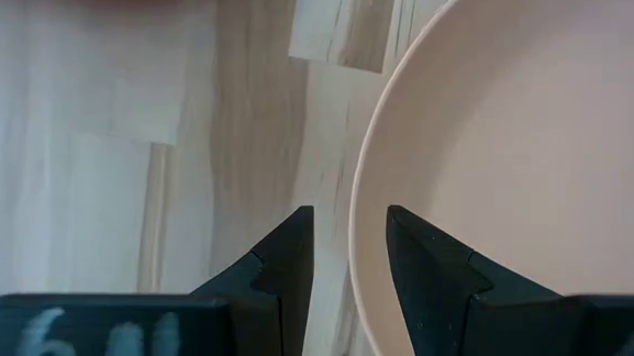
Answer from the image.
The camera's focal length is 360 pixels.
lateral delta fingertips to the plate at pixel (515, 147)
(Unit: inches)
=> Right: 3.5 in
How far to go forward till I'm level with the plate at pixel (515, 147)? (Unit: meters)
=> 0.077 m
